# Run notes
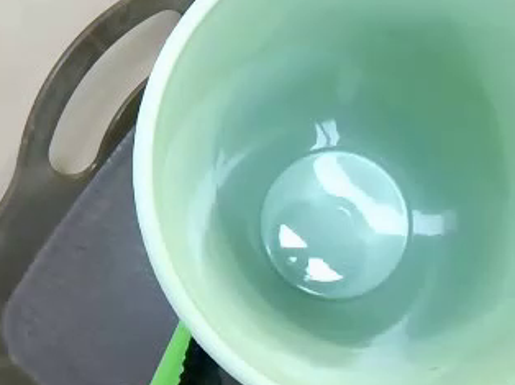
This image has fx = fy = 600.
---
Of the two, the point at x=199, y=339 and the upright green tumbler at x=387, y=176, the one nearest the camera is the point at x=199, y=339.
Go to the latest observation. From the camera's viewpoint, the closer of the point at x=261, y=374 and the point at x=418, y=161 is the point at x=261, y=374.
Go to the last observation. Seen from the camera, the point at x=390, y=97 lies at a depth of 14.9cm.
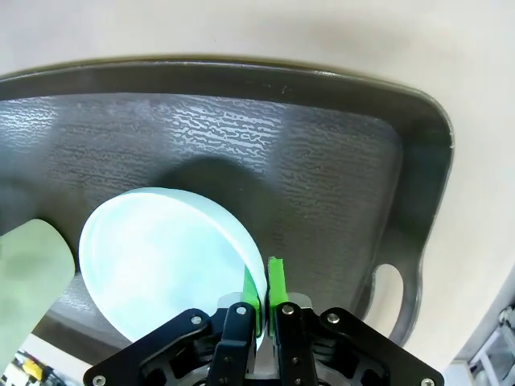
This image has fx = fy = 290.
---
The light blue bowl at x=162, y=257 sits 15.8cm from the camera.
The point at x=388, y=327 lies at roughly 19.0cm from the camera.
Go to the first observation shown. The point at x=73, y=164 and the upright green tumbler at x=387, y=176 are 14.5cm apart.
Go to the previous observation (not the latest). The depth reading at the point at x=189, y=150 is 11.2cm.
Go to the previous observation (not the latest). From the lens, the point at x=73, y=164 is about 26.2cm away.
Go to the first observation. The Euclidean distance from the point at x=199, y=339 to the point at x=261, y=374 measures 1.0cm.
